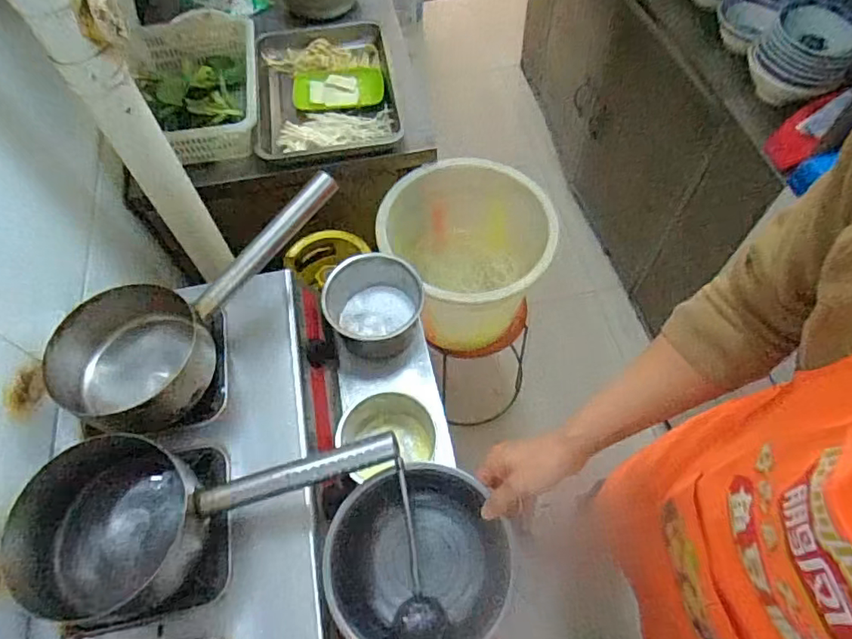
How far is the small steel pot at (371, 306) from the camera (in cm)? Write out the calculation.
Edge pixels: (371, 252), (371, 360)
True span ≈ 17.1 cm
Span in the image = 360 − 252 = 108 px
Focal length ≈ 550 px
Depth = focal length × true span / span in the image = 550 × 17.1 / 108 = 87.1 cm
